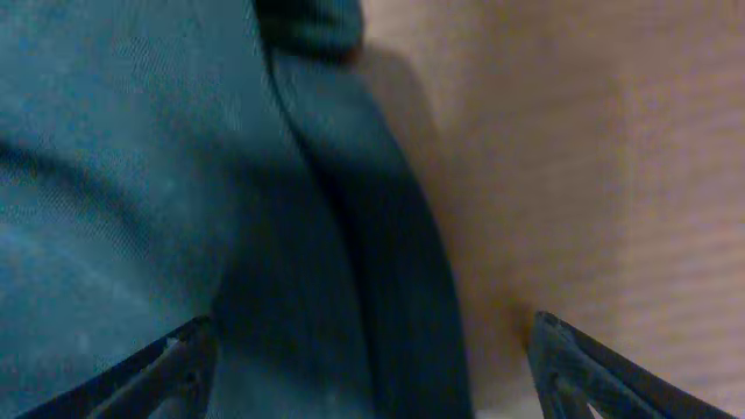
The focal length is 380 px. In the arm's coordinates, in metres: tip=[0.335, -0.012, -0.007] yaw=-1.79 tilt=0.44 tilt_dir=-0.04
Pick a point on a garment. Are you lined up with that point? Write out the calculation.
Garment: at (211, 193)
Spot straight below the gripper: (368, 346)
Error right in the image: about -0.037 m
Error up in the image: about 0.038 m
Image right, in the arm's axes = (cos(yaw), sin(yaw)) = (cos(-1.79), sin(-1.79)) = (-0.217, -0.976)
Image up, in the arm's axes = (-sin(yaw), cos(yaw)) = (0.976, -0.217)
Move = error right * image right + error up * image up = -0.037 * (-0.217, -0.976) + 0.038 * (0.976, -0.217) = (0.045, 0.028) m
Target = tip + move = (0.335, -0.012) + (0.045, 0.028) = (0.380, 0.016) m
Distance to move = sqrt(0.045^2 + 0.028^2) = 0.053 m
Lined up (within 0.02 m)? 0.053 >= 0.02, so no
